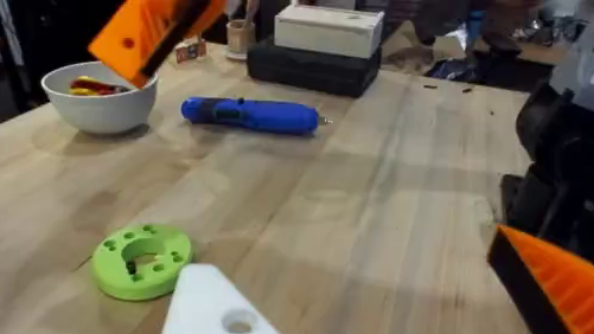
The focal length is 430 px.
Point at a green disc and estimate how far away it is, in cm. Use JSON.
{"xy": [142, 255], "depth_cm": 41.1}
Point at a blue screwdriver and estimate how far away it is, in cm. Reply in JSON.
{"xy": [266, 116], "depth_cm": 62.8}
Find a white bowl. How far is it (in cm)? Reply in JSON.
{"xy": [108, 114], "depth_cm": 56.8}
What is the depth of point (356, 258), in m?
0.430
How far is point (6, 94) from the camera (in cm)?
301.6
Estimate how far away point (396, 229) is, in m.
0.474
